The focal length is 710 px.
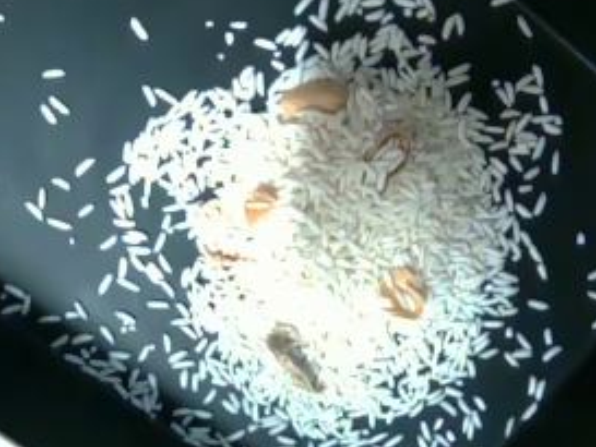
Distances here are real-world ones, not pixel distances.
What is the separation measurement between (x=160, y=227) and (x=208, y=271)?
0.76 inches

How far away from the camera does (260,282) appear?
0.696ft

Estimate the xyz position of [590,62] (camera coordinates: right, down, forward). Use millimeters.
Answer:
(84, -46, 207)

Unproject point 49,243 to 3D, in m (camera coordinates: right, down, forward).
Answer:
(-0.075, 0.006, 0.213)

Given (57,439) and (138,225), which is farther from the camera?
(138,225)

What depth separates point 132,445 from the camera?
21.1 cm

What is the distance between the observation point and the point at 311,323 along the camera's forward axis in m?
0.214

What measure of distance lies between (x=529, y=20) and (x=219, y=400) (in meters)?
0.145

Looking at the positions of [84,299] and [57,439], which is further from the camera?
[84,299]

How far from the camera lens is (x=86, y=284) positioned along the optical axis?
21.5 centimetres

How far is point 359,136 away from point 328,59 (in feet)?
0.076

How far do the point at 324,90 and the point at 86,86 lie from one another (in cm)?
6.8

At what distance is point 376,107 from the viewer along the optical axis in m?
0.207

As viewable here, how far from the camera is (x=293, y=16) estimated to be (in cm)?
20.6

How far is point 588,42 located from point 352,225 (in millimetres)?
84

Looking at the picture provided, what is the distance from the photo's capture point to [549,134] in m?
0.211

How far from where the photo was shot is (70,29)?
20.6 centimetres

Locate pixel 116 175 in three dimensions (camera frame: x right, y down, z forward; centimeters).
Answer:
(-5.3, -1.4, 21.0)

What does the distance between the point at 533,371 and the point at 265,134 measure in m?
0.112

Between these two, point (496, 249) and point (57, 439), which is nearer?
point (57, 439)

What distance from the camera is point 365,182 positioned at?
20.7 cm
